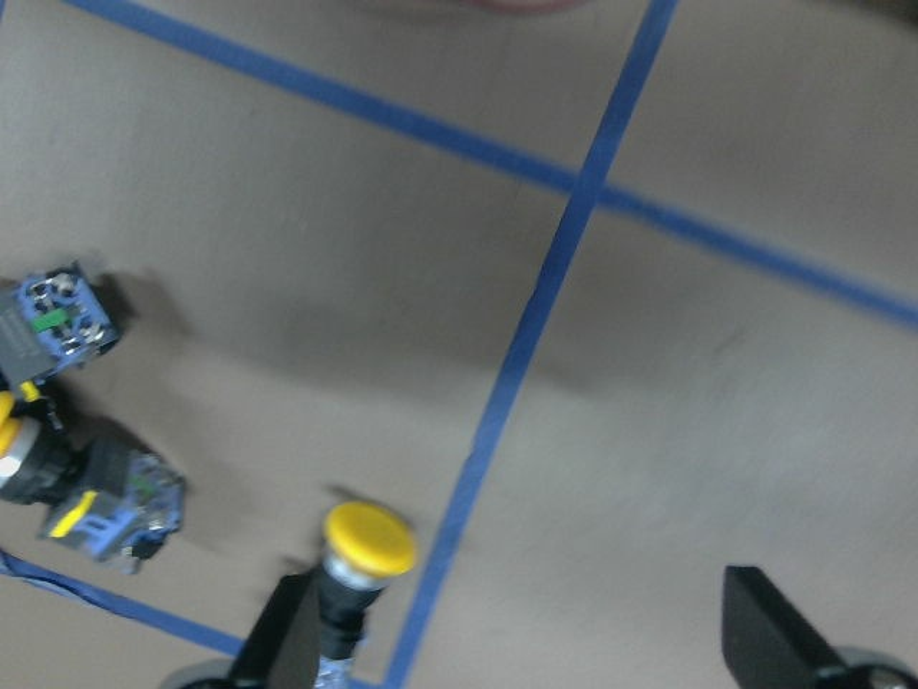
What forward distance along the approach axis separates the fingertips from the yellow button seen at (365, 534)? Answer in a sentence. The axial distance from the jaws to the yellow button seen at (365, 534) is 10.4 cm.
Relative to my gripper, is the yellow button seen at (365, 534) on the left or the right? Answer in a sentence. With the gripper as reference, the yellow button seen at (365, 534) sits to the left.
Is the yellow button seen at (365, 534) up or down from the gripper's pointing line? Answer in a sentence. For pointing at the yellow button seen at (365, 534), the required vertical shift in the gripper frame is down.
